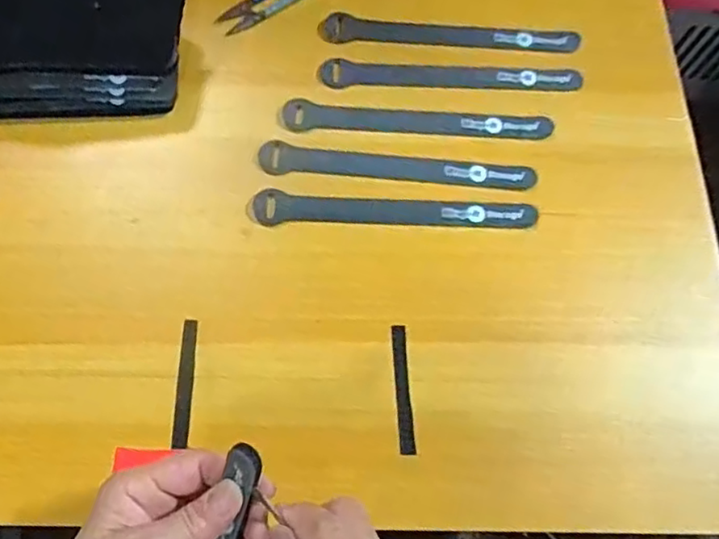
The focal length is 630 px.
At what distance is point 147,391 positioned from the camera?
0.388m

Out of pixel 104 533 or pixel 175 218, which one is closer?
pixel 104 533

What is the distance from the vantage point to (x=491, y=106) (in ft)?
1.625

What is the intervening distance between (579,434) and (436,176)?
201mm

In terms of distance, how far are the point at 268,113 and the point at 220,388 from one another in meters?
0.210

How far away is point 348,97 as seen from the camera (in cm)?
49.1

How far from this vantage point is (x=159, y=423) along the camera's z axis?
1.249 ft

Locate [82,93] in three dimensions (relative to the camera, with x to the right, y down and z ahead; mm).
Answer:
(-202, -128, 445)

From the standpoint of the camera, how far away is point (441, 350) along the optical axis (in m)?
0.421

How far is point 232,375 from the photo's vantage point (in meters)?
0.400

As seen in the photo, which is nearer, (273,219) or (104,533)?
(104,533)

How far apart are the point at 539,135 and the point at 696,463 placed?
24.8 centimetres

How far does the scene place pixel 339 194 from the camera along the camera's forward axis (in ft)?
1.504

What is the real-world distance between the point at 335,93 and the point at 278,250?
13.6 cm

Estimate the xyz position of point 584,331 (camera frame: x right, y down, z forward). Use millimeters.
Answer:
(149, 43, 442)

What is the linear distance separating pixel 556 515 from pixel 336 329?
17.7cm

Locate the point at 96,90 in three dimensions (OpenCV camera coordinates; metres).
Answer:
(-0.191, -0.130, 0.445)

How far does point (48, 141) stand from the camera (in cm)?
44.1

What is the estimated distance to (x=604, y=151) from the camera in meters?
0.493

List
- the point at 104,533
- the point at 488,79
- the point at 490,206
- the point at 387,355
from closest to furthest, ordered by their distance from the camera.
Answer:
the point at 104,533
the point at 387,355
the point at 490,206
the point at 488,79

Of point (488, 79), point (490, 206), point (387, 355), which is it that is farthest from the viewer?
point (488, 79)

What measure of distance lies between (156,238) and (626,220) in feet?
1.093
